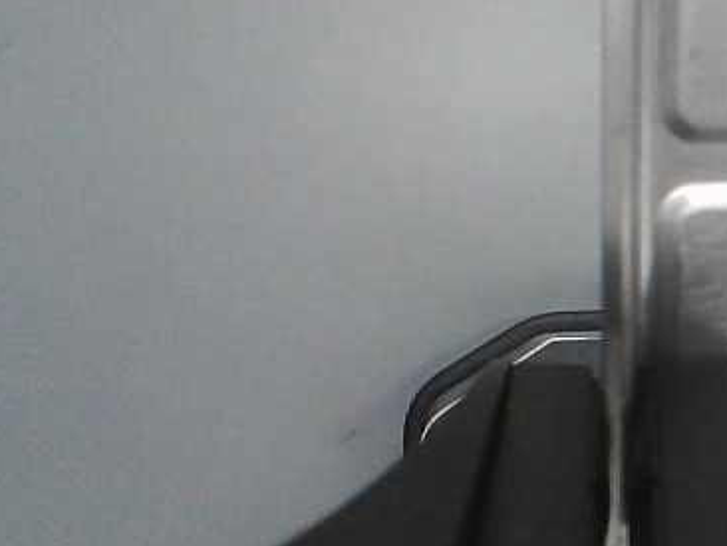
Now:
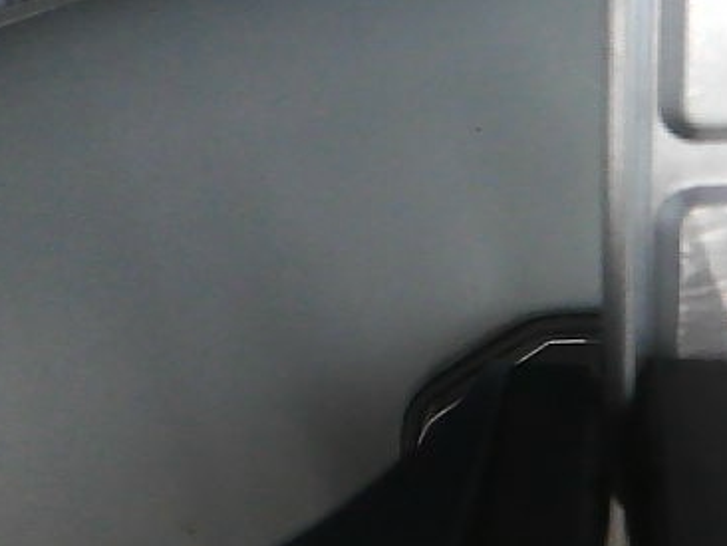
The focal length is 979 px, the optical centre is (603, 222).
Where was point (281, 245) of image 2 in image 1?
[282, 245]
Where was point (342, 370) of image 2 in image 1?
[344, 369]
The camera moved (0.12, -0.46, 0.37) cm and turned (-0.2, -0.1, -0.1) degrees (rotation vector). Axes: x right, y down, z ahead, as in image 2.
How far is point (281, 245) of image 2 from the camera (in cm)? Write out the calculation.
Match in image 1: (282, 245)
Lens distortion: small
Corrected for the turn = (282, 245) rotated by (0.2, 0.1, 0.1) degrees = (284, 241)
Parallax in y = 241 − 245 = -4 px, too small to triangulate
Depth ≈ 92.5 cm
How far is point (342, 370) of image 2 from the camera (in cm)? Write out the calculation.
Match in image 1: (344, 369)
Lens distortion: small
Corrected for the turn = (344, 369) rotated by (0.2, 0.1, 0.1) degrees = (346, 365)
Parallax in y = 365 − 370 = -5 px, too small to triangulate
Depth ≈ 93.8 cm
